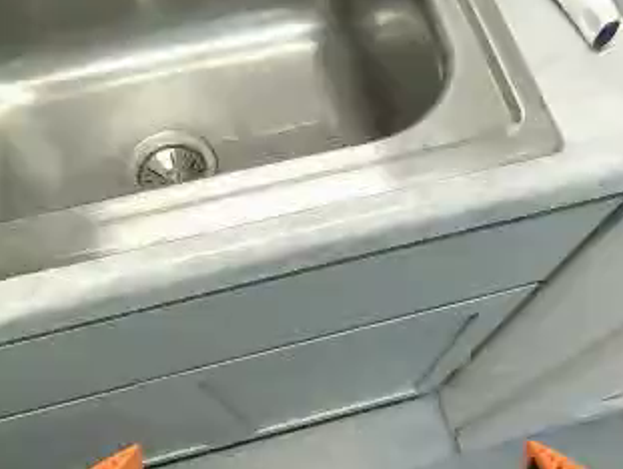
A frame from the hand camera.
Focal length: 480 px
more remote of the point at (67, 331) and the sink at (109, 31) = The sink at (109, 31)
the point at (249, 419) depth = 81 centimetres
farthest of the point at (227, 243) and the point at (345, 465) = The point at (345, 465)
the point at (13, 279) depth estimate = 32 centimetres
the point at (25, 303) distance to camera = 31 centimetres
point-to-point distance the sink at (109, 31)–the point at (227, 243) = 46 centimetres
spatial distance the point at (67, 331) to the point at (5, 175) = 35 centimetres
